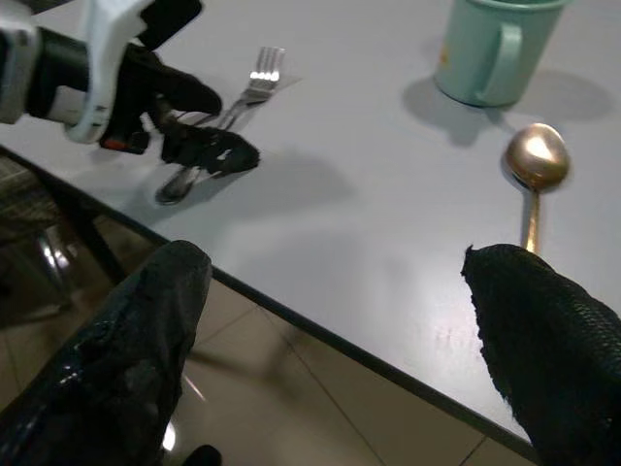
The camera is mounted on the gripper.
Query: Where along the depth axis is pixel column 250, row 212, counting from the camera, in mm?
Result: It's roughly 262 millimetres from the lens.
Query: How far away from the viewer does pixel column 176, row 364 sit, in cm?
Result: I'd estimate 7.5 centimetres.
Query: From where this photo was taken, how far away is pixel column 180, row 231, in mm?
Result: Roughly 255 millimetres.
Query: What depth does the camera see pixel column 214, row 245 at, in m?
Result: Somewhere near 0.248 metres.
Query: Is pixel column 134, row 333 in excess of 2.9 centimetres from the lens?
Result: yes
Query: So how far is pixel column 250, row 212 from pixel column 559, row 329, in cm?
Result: The distance is about 21.4 centimetres.
